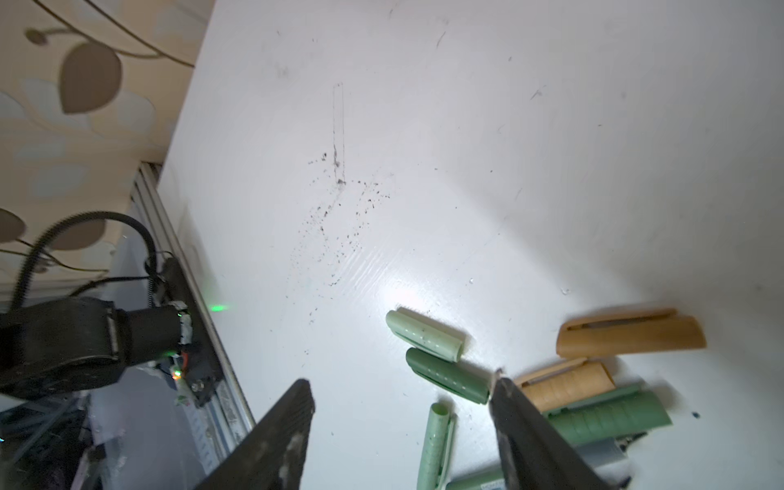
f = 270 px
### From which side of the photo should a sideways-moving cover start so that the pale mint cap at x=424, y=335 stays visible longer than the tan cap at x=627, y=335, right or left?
right

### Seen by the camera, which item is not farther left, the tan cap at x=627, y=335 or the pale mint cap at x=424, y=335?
the tan cap

